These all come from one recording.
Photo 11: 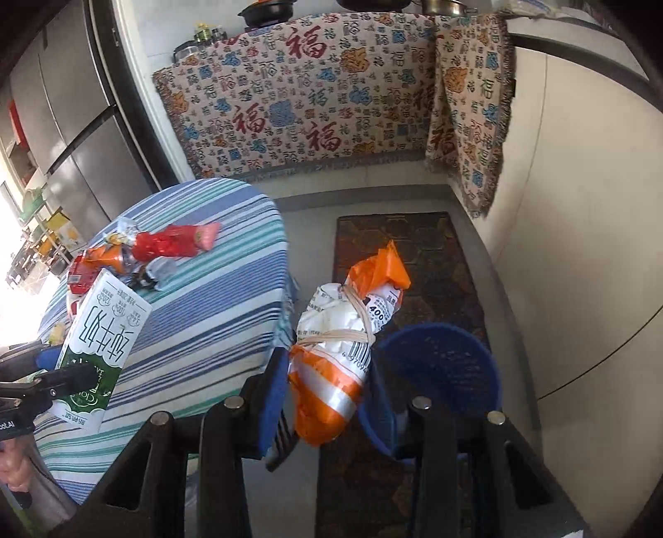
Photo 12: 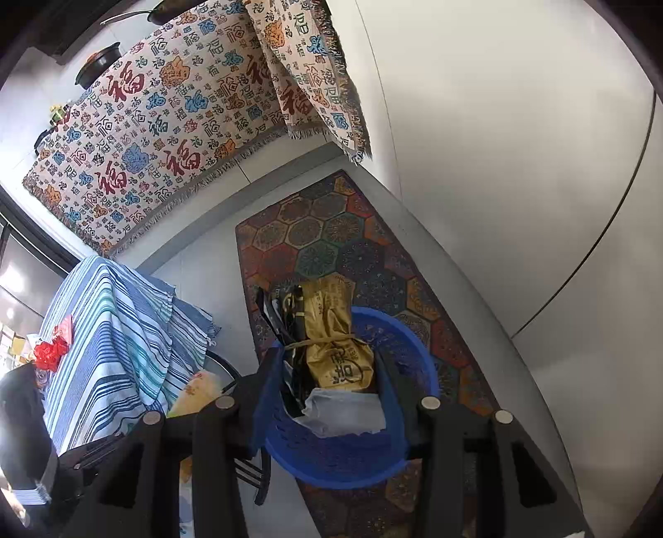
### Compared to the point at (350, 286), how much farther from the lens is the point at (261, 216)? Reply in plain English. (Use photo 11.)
Behind the point at (350, 286), at a greater camera distance, sits the point at (261, 216), by 8.9 inches.

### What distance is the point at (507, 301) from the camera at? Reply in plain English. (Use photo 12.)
In camera coordinates, the point at (507, 301) has a depth of 13.4 inches.

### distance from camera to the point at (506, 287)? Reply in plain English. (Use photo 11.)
From the lens, the point at (506, 287) is about 22.2 inches away.

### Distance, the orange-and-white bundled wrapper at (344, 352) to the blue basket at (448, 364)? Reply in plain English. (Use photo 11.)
Measured in 3D, the distance from the orange-and-white bundled wrapper at (344, 352) to the blue basket at (448, 364) is 18.8 inches.

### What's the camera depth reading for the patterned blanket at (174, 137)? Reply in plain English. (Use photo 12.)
Seen from the camera, the patterned blanket at (174, 137) lies at a depth of 22.8 inches.

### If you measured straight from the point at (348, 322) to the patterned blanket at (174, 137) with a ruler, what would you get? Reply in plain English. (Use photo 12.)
The actual distance between the point at (348, 322) and the patterned blanket at (174, 137) is close to 32.6 inches.

